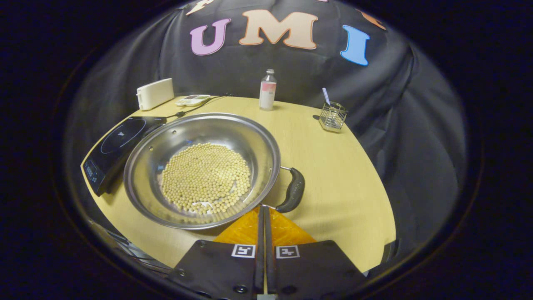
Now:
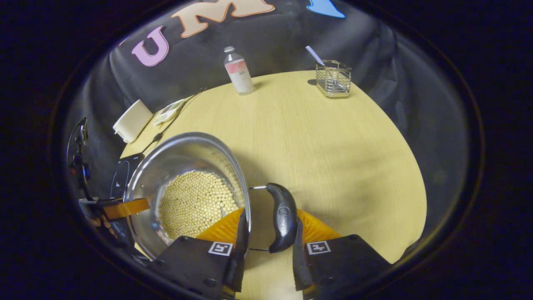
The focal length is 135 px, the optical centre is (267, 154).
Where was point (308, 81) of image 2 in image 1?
[313, 115]
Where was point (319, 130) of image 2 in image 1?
[312, 145]
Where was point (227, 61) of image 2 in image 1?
[264, 79]
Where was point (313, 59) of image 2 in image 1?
[323, 99]
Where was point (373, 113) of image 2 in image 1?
[354, 145]
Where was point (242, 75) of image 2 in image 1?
[270, 94]
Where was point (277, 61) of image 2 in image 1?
[296, 93]
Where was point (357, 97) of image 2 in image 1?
[347, 135]
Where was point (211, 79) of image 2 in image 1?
[238, 89]
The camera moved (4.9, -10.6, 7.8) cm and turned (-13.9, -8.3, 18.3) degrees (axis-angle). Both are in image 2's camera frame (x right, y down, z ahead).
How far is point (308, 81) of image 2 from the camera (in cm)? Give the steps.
Same point in image 1: (313, 115)
Lens distortion: too large to triangulate
Depth by eye ~ 38.5 cm
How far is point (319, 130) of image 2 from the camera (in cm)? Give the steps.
Same point in image 1: (312, 145)
Lens distortion: small
Corrected for the turn = (312, 145) rotated by (13.9, 8.3, -18.3) degrees = (327, 91)
Shift in y = 91 - 130 = -39 px
Pixels from centre = 91 - 154 = -63 px
Depth = (focal length * move down - pixels from centre * move ahead) / shift = (135 * (-10.6) - (-63) * 7.8) / (-39) = (-1431 - (-491.4)) / (-39) = -939.6 / (-39) = 24.1 cm
